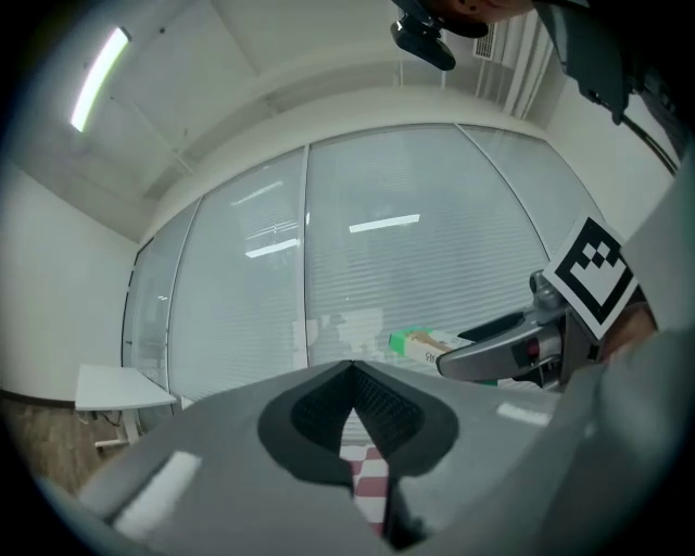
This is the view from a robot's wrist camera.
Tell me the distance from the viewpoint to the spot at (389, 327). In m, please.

0.508

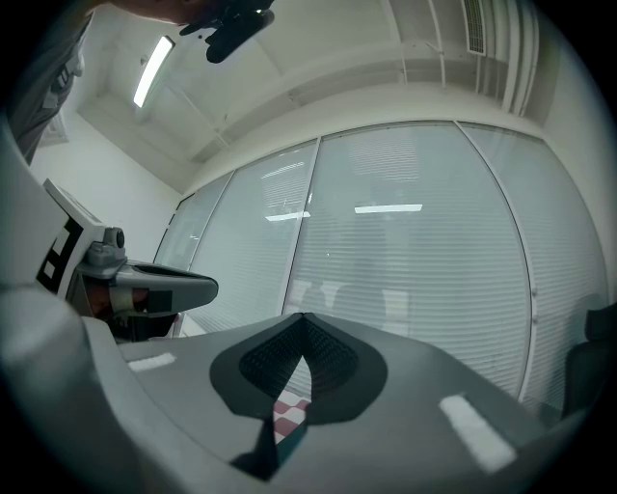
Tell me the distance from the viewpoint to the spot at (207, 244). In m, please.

1.088

